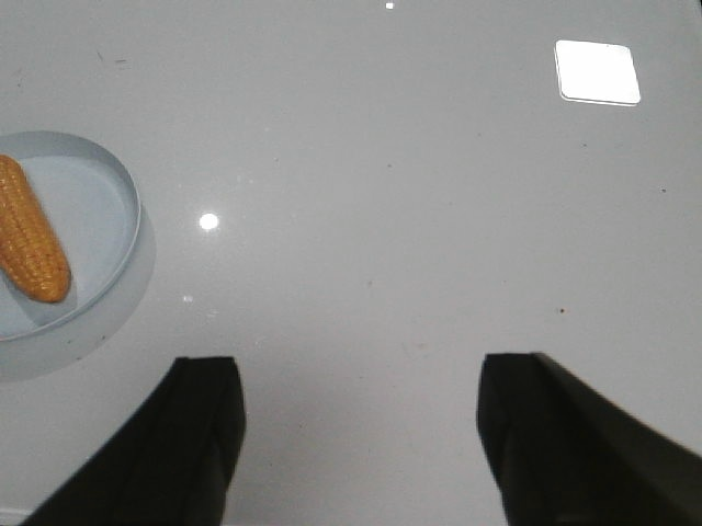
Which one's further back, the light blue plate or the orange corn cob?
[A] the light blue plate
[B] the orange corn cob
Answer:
A
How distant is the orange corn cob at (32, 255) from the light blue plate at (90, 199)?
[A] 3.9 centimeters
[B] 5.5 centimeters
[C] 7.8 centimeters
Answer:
C
